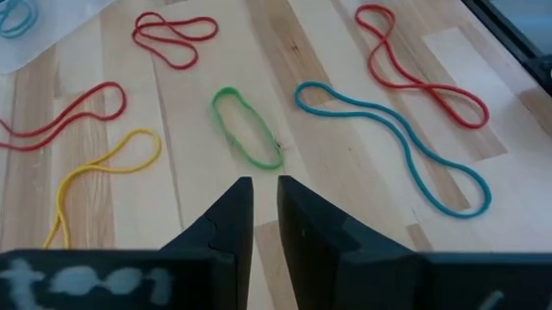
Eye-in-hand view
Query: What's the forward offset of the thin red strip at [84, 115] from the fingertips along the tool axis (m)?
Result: 0.149 metres.
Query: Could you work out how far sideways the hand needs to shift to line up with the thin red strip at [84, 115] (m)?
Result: 0.133 metres to the left.
